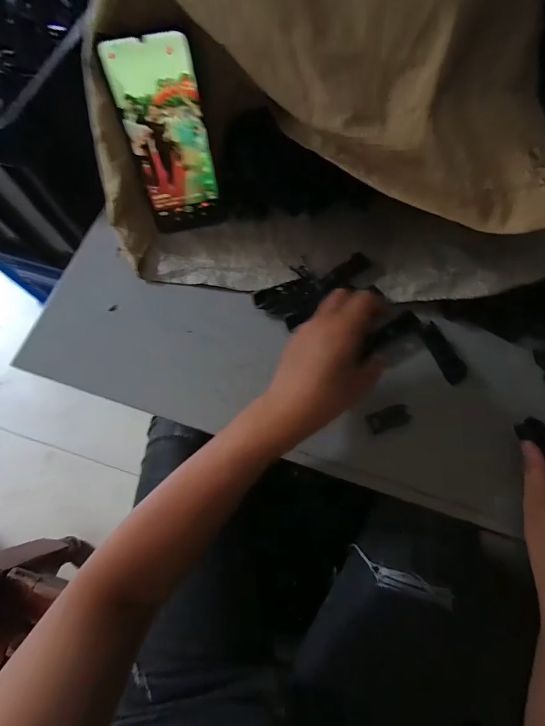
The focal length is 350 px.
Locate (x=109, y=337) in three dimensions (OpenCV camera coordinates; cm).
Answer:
(-17.8, -2.7, 37.9)

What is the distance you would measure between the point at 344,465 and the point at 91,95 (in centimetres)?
41.6

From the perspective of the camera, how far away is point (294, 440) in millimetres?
266

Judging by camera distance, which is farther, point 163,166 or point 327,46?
point 163,166

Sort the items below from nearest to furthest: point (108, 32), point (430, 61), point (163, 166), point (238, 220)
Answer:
1. point (430, 61)
2. point (108, 32)
3. point (163, 166)
4. point (238, 220)

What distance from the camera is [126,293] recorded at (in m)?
0.388

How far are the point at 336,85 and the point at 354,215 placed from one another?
0.552 feet

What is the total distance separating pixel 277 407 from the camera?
266 millimetres

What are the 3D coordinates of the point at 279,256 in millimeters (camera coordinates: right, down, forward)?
(7, -122, 401)

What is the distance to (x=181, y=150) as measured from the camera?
0.351m

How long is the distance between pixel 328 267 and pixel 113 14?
27.8 cm

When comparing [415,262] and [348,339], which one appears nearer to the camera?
[348,339]

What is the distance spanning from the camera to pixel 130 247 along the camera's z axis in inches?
15.31

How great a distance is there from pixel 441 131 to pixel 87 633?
0.385 m

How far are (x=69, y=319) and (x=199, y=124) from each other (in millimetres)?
240

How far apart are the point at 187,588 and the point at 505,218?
0.481m

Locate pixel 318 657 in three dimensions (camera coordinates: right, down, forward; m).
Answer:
(0.053, 0.338, 0.400)

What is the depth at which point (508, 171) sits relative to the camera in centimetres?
24.1

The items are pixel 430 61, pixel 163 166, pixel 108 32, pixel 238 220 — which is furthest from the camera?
pixel 238 220

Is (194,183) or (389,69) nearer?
(389,69)

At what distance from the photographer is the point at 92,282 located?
383mm

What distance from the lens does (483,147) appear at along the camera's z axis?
0.244 meters

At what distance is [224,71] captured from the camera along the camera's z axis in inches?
13.27
